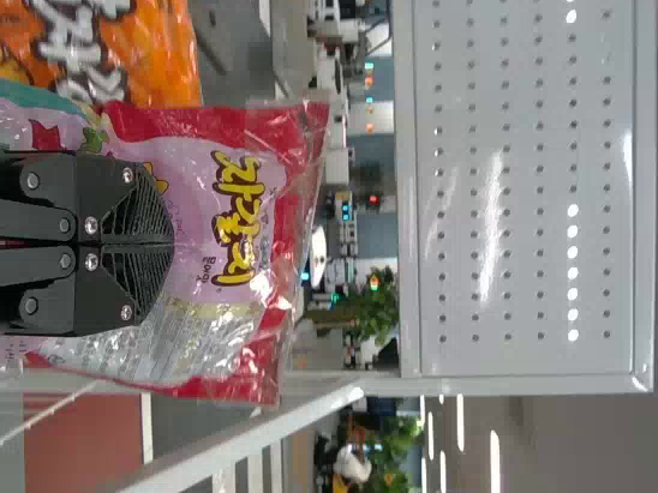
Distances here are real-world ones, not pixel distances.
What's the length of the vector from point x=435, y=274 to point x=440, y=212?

~4.7 centimeters

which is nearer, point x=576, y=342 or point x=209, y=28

point x=576, y=342

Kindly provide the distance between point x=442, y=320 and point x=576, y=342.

~10.3 centimeters

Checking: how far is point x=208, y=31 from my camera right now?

~147.8 centimeters

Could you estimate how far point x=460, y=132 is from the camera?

~35.5 centimeters

